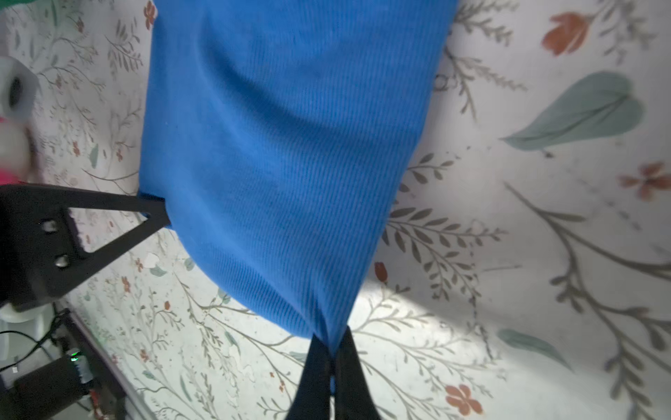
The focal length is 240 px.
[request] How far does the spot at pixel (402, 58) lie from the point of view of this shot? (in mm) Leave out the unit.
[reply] 89
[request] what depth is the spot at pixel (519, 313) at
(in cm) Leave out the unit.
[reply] 9.1
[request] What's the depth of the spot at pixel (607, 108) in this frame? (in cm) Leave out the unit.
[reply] 7.3
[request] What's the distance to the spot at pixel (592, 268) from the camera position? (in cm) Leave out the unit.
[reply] 7.9
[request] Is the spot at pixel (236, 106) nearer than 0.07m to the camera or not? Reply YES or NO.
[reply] NO
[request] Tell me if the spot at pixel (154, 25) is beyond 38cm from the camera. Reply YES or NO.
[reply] NO
